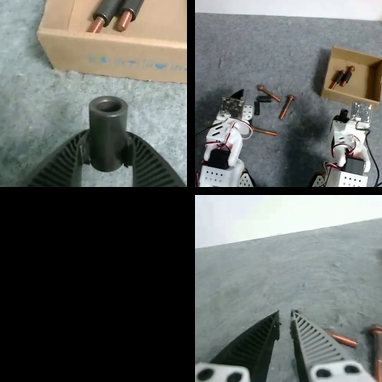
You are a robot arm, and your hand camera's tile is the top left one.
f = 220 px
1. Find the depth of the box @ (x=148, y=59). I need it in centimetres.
15.9 centimetres
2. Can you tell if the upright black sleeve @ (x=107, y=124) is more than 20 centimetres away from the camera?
no
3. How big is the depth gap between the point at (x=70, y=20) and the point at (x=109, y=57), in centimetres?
5.8 centimetres
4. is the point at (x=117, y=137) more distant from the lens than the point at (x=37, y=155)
no
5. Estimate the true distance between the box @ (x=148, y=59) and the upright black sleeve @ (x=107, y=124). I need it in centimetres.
7.7 centimetres
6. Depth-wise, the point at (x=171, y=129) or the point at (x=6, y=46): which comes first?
the point at (x=171, y=129)
